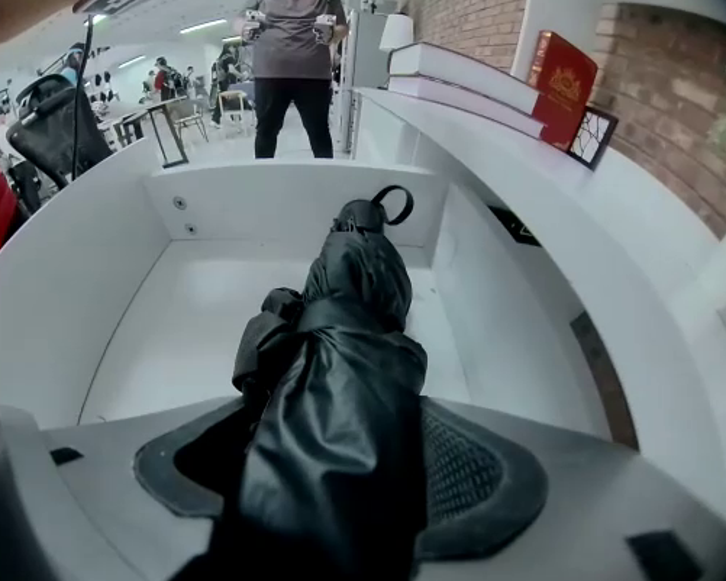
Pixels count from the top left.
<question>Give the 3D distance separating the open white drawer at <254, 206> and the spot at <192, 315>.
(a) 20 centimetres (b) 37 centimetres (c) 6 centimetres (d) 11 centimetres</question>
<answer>d</answer>
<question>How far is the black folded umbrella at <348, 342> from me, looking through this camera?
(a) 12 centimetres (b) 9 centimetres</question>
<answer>b</answer>
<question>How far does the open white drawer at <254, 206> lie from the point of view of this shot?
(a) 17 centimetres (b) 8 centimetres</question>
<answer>a</answer>
